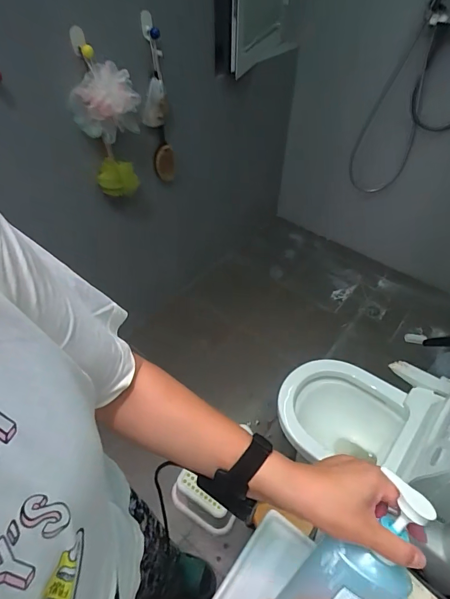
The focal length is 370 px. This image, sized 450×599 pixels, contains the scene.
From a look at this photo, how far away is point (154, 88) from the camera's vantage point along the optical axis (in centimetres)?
118.7

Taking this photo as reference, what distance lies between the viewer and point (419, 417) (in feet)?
3.577

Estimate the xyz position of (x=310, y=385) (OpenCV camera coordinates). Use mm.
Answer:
(286, 286, 1240)

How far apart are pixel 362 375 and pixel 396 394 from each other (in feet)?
0.368

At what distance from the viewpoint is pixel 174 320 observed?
197.7cm

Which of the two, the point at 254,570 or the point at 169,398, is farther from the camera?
the point at 254,570

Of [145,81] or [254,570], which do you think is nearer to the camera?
[254,570]

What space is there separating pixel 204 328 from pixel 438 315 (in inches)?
46.52

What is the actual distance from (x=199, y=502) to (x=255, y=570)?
0.771 m

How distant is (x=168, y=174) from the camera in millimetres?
1427

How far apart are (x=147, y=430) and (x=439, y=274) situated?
6.616 ft

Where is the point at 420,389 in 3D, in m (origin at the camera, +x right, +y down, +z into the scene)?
(0.594, 0.274, 1.135)

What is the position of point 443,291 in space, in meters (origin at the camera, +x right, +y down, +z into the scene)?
(1.157, -0.043, 1.975)

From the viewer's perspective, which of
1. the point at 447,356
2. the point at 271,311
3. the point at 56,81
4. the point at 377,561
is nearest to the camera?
the point at 377,561

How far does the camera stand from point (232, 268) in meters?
1.942

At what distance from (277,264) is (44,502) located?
1.957m

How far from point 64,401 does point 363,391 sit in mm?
1105

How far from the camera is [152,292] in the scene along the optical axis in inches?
77.73

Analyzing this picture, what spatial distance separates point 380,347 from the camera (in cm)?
183.3

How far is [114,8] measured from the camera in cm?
103.9

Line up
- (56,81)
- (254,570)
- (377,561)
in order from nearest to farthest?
(377,561)
(254,570)
(56,81)

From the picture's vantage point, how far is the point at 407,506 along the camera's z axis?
35.1cm
